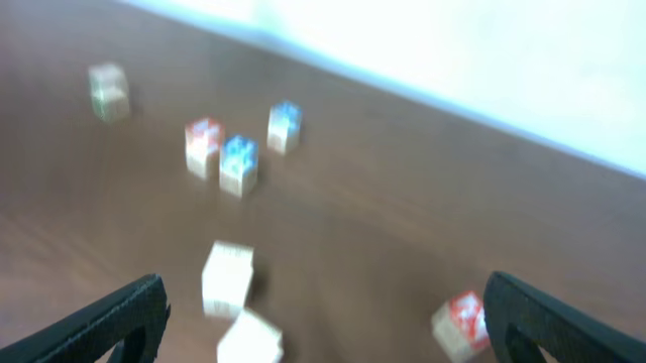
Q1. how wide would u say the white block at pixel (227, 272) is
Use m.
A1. Roughly 0.034m.

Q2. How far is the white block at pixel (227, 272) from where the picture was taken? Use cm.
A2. The depth is 23.4cm.

